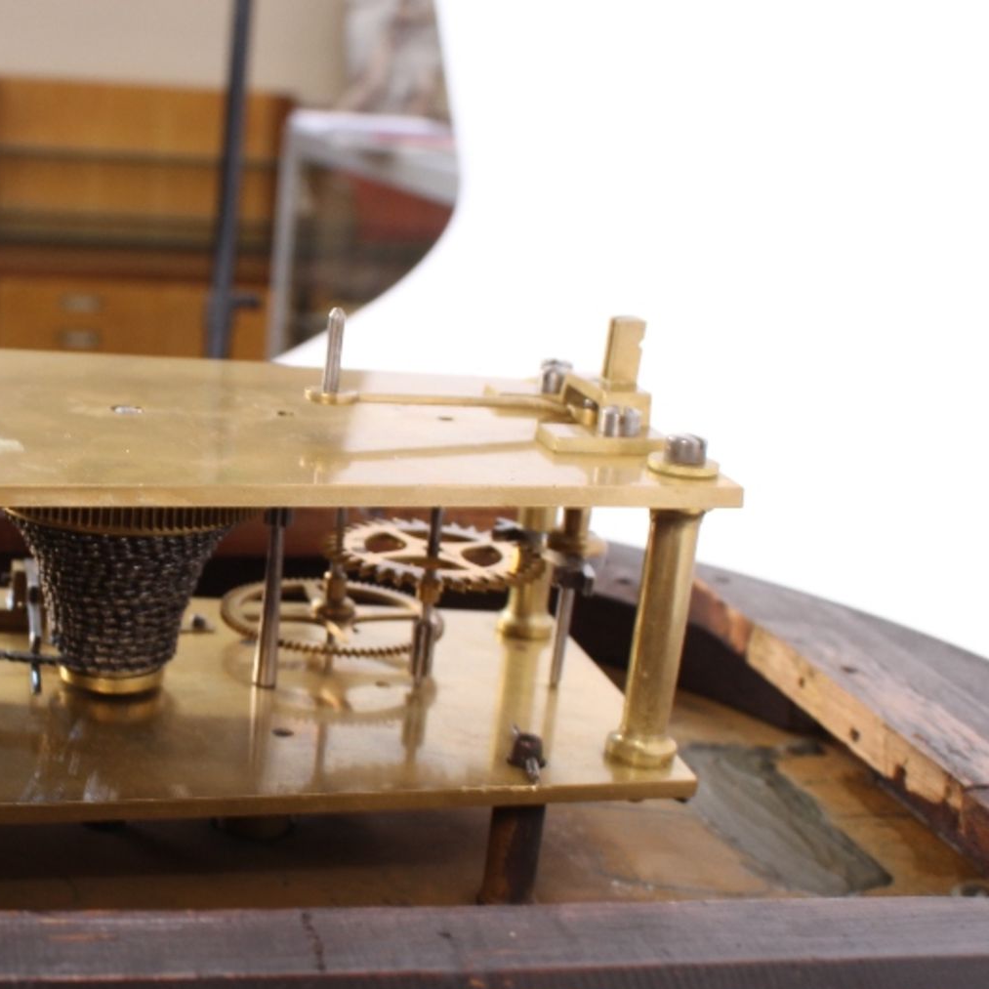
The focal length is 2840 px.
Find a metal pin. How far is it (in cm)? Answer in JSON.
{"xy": [271, 600], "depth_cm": 47.7}
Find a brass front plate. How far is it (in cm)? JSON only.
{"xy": [37, 437], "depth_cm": 44.9}
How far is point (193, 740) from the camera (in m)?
0.465
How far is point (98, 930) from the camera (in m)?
0.396
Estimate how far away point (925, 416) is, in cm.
53.6
